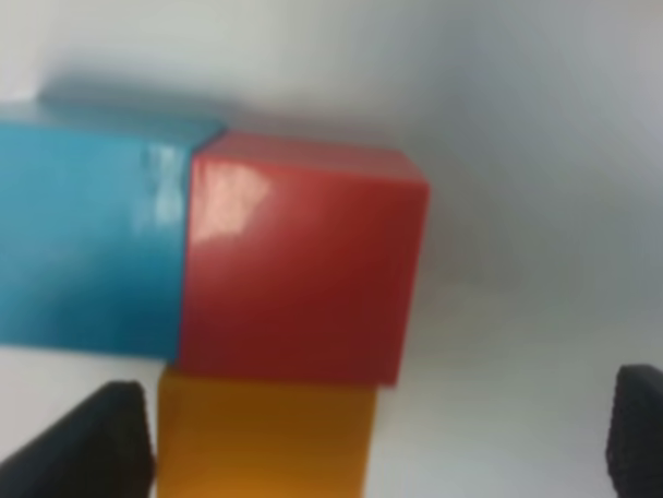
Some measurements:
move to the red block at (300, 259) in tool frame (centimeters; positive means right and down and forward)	(-1.1, -2.5, 0.8)
